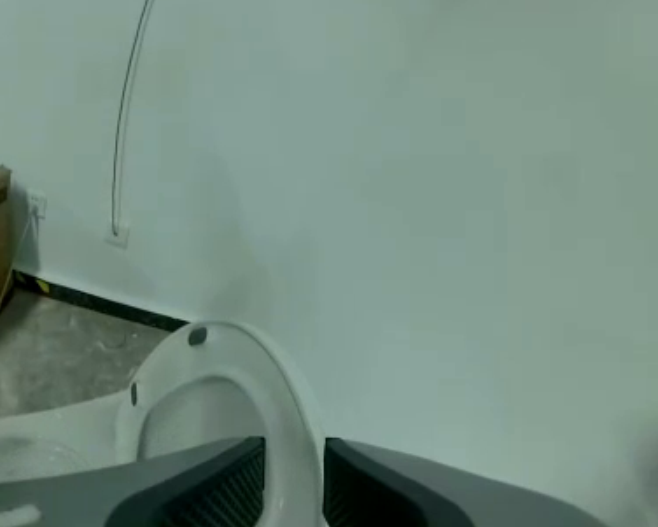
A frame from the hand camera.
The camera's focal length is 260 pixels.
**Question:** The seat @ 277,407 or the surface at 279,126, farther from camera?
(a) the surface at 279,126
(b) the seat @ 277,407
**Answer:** a

